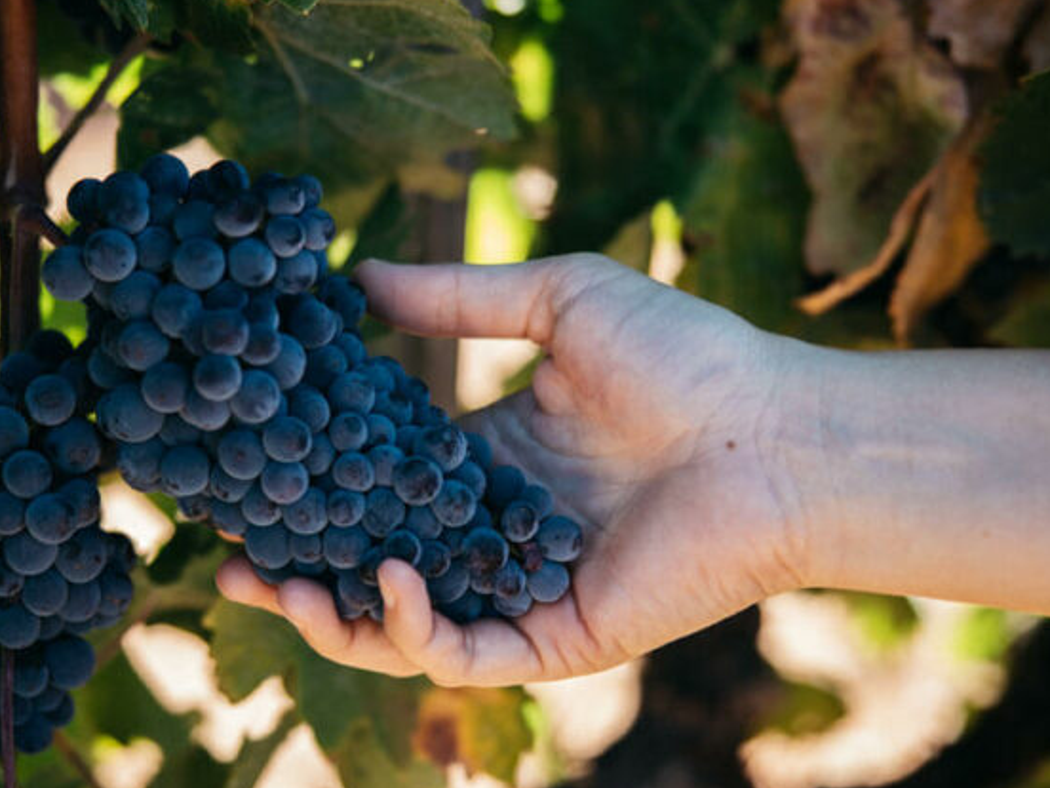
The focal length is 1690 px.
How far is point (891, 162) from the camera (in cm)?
56.5
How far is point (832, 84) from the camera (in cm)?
56.9
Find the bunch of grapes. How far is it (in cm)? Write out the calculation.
Pixel: (286, 396)
Edge pixels: (71, 191), (516, 615)
Size in the image = √((516 - 71)² + (615 - 191)²) = 615 px
Actual size ≈ 14.3 cm
Depth = focal length × actual size / size in the image = 1690 × 14.3 / 615 = 39.3 cm
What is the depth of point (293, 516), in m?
0.394
